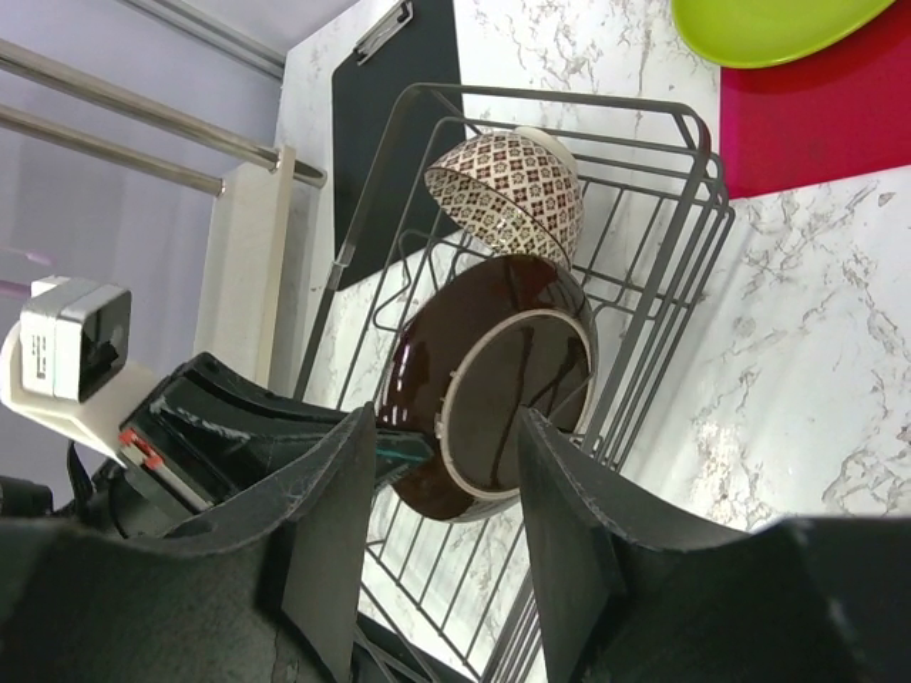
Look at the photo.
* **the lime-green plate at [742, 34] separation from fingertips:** 0.338m
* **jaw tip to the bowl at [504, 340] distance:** 0.138m
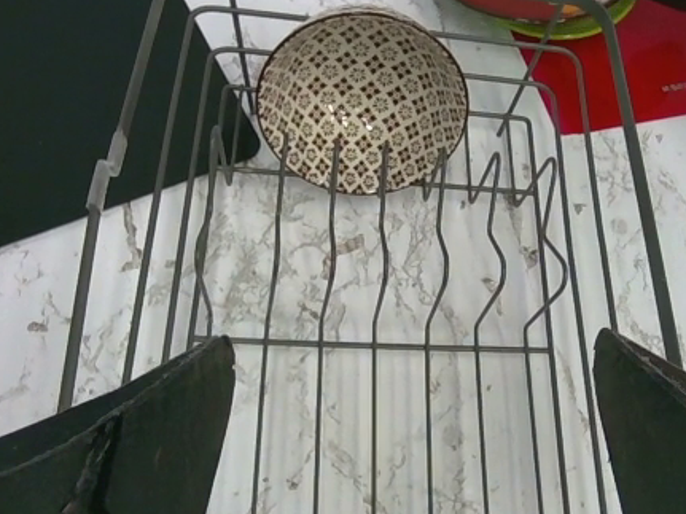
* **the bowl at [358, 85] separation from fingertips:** 0.230m
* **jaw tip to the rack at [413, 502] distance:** 0.225m
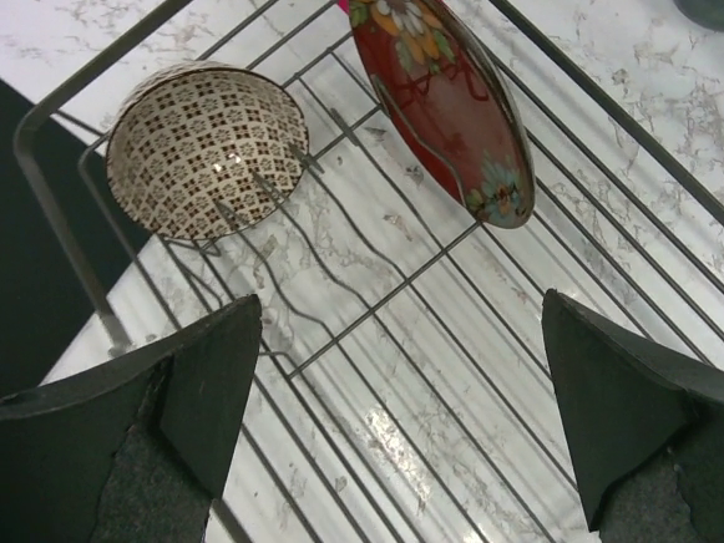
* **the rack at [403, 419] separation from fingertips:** 0.197m
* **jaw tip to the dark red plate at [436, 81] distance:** 0.138m
